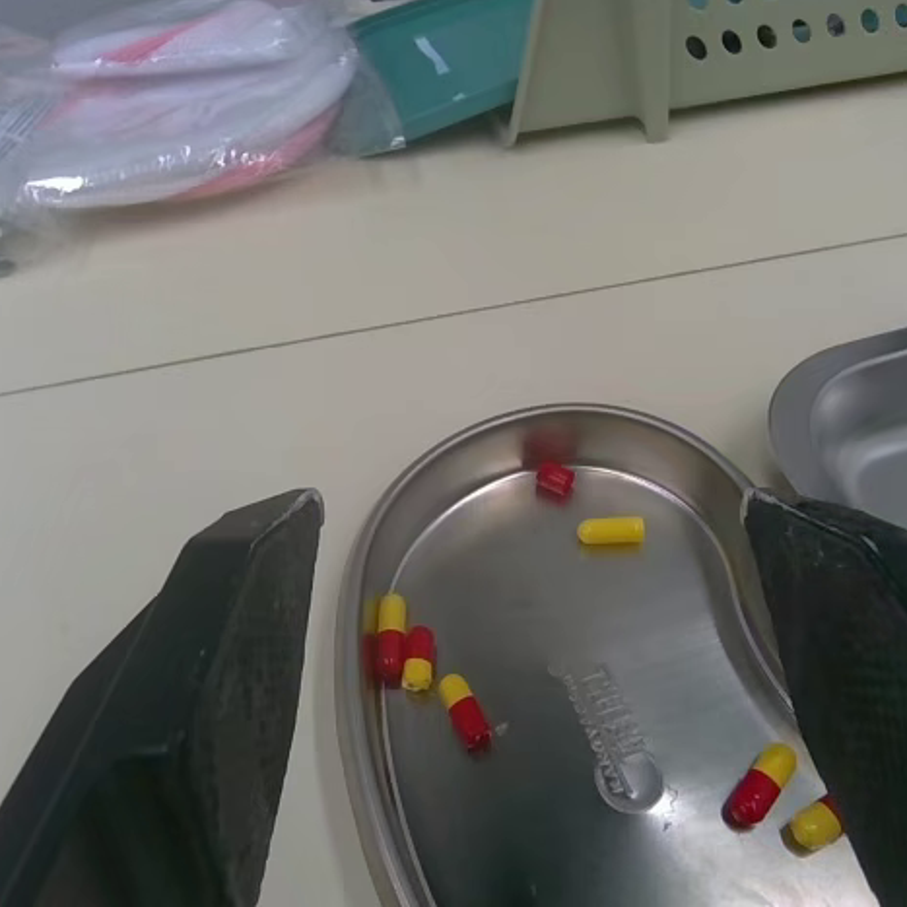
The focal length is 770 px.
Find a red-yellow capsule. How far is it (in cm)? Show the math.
Position in the image: (760, 789)
Endpoints: (735, 824), (787, 747)
Size in pixels = √((787 - 735)² + (824 - 747)²) = 93 px
True size ≈ 2.0 cm
Distance from the camera = focal length · true size / size in pixels = 770 · 2.0 / 93 = 16.6 cm
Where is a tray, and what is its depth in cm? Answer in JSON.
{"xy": [620, 669], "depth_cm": 19.3}
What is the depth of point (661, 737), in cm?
18.0
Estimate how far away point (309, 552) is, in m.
0.102
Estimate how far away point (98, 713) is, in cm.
6.1
